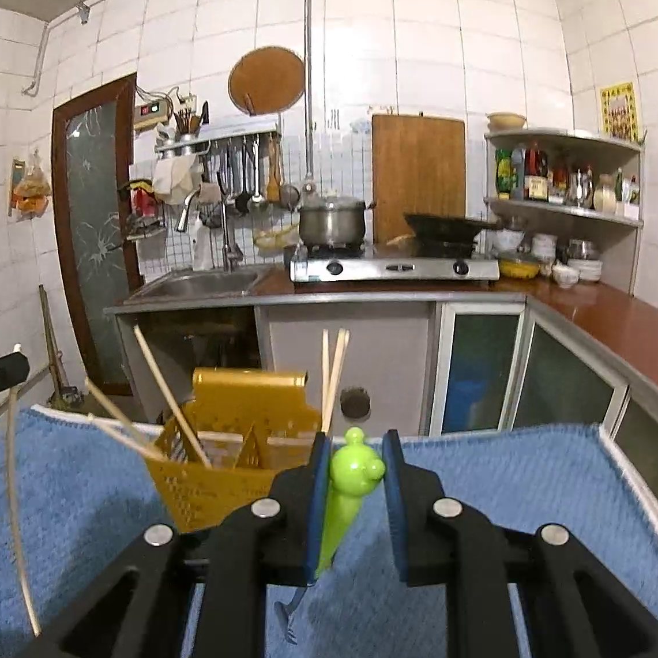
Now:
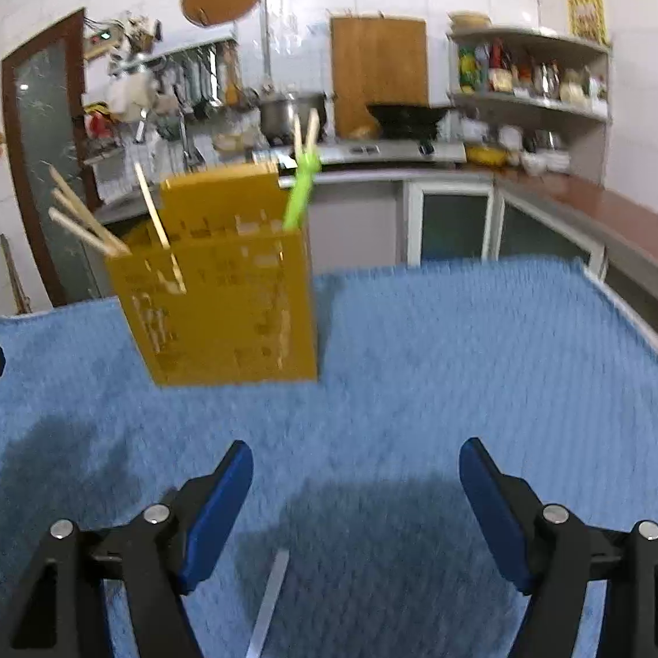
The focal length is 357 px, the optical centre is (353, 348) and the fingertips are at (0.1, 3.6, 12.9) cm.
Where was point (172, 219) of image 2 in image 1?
[205, 412]
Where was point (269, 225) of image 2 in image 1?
[296, 433]
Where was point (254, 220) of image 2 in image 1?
[281, 428]
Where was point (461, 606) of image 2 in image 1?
out of view
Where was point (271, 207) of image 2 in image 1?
[299, 420]
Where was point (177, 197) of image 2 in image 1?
[210, 392]
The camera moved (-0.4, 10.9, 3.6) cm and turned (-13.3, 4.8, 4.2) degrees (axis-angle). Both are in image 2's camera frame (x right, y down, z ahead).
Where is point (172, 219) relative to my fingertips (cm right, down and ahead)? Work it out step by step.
In image 1: (205, 412)
Lens distortion: too large to triangulate
Depth: about 26.7 cm
Right of the camera: about -15.8 cm
Down from the camera: about -11.2 cm
From the fingertips = (right, down, depth) - fingertips = (-15.8, -11.2, 26.7) - (0.1, 3.6, 12.9) = (-15.9, -14.8, 13.8) cm
If I closed now, would that point be between the fingertips? no
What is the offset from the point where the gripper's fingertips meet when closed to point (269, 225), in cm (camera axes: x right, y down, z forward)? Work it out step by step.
In image 1: (296, 433)
Lens distortion: too large to triangulate
Depth: about 28.2 cm
Right of the camera: about -7.1 cm
Down from the camera: about -10.4 cm
From the fingertips = (right, down, depth) - fingertips = (-7.1, -10.4, 28.2) - (0.1, 3.6, 12.9) = (-7.2, -14.0, 15.3) cm
If I closed now, would that point be between the fingertips? no
